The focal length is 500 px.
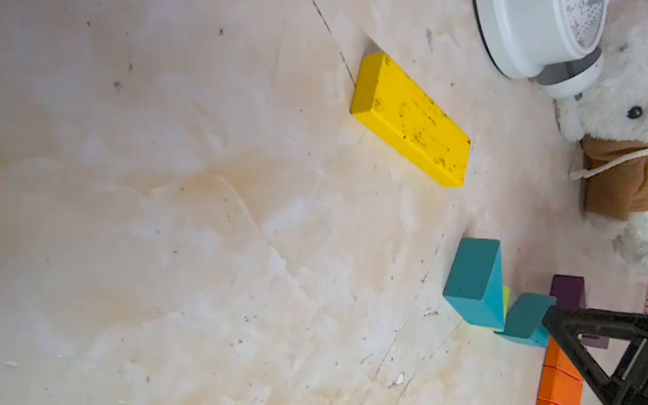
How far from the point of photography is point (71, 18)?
0.561 feet

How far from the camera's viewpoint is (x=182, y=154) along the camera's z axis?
0.633ft

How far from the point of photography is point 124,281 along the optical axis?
0.177 m

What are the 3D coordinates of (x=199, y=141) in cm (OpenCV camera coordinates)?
(-4.4, -1.9, 19.8)

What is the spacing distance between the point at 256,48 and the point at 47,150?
0.284 ft

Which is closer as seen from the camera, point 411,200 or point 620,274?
point 411,200

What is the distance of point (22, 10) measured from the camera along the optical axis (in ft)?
0.534

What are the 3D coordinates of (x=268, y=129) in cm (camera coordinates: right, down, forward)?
(-2.1, -2.7, 21.9)

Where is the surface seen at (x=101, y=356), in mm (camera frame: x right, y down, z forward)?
(-71, 48, 171)

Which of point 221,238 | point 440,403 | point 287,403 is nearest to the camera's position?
point 221,238

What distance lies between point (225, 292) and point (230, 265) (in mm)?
10

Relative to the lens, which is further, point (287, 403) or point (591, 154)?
point (591, 154)

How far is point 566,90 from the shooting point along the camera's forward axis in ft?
1.196

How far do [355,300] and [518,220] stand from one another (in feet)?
0.647

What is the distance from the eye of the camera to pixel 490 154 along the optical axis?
0.352 meters

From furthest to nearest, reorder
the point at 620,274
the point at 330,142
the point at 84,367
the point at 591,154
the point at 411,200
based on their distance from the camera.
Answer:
the point at 620,274, the point at 591,154, the point at 411,200, the point at 330,142, the point at 84,367

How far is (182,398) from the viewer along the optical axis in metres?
0.189

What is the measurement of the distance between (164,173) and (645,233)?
0.552 metres

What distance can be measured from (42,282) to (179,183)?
0.172 ft

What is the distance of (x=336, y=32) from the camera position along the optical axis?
0.247 metres

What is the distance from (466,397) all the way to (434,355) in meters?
0.057

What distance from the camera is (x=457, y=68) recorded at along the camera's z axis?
1.055 feet

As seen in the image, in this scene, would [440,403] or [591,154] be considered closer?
[440,403]
